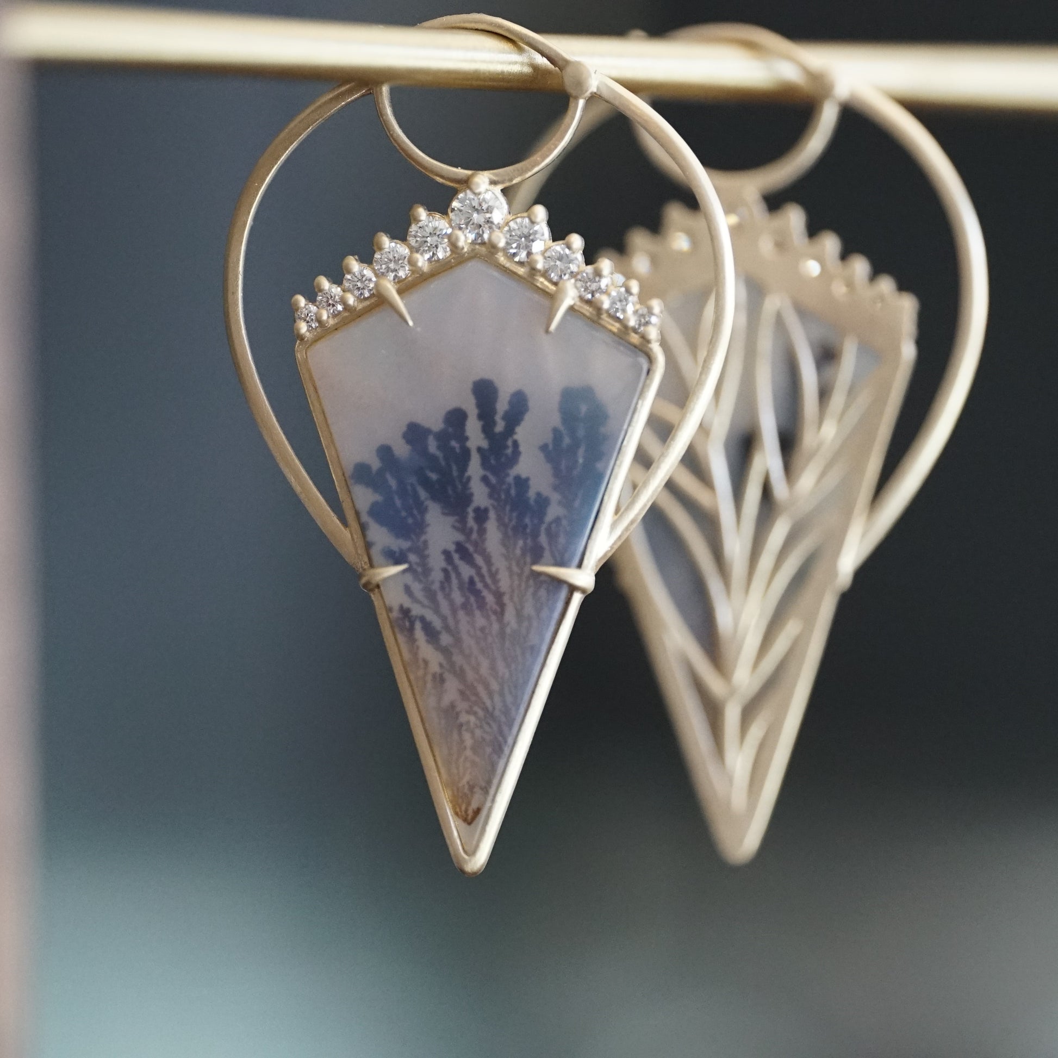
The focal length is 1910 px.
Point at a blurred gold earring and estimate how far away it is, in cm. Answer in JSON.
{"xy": [777, 450], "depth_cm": 14.2}
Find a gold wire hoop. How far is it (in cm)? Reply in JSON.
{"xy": [584, 91], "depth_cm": 10.6}
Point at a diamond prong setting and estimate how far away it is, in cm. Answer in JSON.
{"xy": [469, 239], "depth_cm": 10.6}
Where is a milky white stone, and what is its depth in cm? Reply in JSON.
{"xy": [460, 508], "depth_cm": 10.8}
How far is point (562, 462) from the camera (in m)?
0.107
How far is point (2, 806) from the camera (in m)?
0.096
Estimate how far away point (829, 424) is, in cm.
13.9
